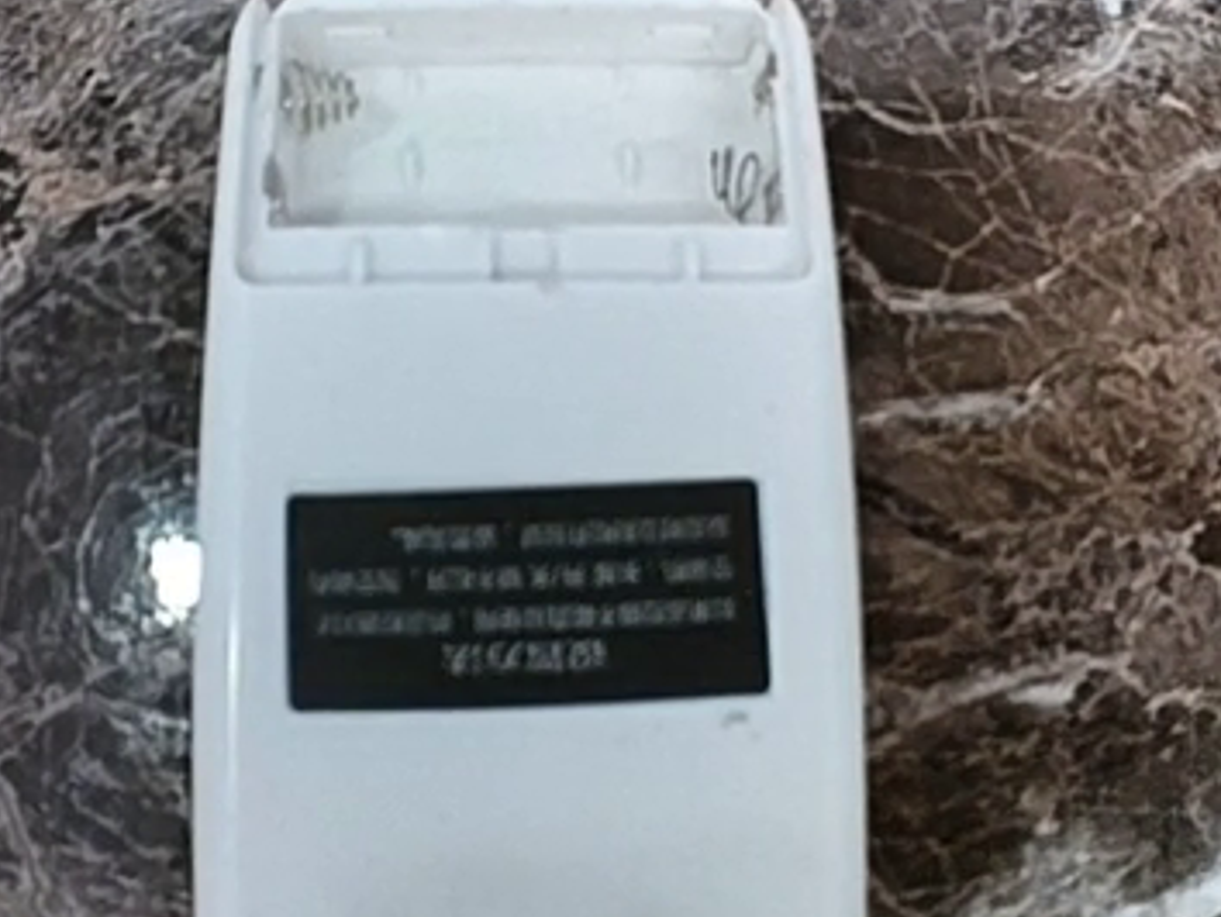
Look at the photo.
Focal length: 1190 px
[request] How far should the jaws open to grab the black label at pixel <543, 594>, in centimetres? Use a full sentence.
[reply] From the image, the width of the black label at pixel <543, 594> is estimated at 1.6 cm.
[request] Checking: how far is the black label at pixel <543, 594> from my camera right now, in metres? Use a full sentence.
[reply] Looking through the camera, the black label at pixel <543, 594> is about 0.089 m away.
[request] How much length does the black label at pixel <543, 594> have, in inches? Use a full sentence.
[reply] The longest measurement of the black label at pixel <543, 594> is around 1.4 in.
